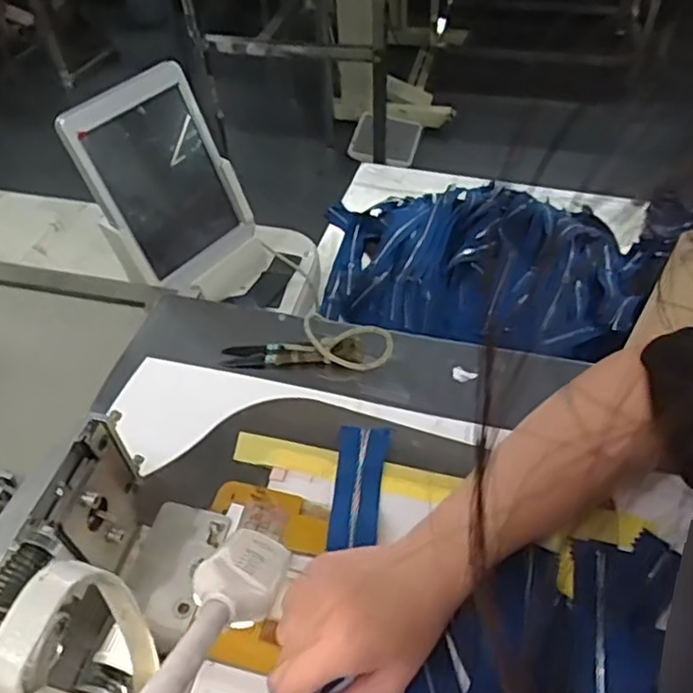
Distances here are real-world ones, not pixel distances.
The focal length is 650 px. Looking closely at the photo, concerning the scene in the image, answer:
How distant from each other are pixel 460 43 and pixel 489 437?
8.386ft

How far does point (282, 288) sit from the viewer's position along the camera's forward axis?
760 millimetres

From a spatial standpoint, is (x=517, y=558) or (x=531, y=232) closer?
(x=517, y=558)

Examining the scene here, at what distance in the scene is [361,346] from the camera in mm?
536

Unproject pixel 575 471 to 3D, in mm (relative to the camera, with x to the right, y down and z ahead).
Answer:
(149, 81, 422)

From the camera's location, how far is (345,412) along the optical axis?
50.2 centimetres

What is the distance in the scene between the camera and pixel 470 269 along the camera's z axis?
2.899 ft

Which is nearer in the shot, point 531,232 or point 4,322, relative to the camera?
point 4,322

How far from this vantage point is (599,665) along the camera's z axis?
0.380m

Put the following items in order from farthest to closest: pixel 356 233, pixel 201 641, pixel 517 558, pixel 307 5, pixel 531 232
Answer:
pixel 307 5, pixel 356 233, pixel 531 232, pixel 517 558, pixel 201 641

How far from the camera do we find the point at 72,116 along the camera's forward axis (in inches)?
24.07

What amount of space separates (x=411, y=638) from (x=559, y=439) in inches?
6.26

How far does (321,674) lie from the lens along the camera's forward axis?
0.335 meters

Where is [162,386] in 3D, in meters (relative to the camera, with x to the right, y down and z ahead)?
(-0.153, 0.033, 0.538)

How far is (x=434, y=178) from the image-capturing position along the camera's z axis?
115.7 centimetres

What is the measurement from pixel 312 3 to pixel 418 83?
0.520 meters

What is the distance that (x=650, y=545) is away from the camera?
42.5cm

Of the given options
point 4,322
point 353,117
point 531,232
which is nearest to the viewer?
point 4,322

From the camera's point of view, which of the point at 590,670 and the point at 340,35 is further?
the point at 340,35

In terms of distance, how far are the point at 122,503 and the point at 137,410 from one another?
0.116 metres

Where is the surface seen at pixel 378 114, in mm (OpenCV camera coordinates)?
(113, -818, 2286)

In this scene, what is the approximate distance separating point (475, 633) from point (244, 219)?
543mm

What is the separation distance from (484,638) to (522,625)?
0.026m
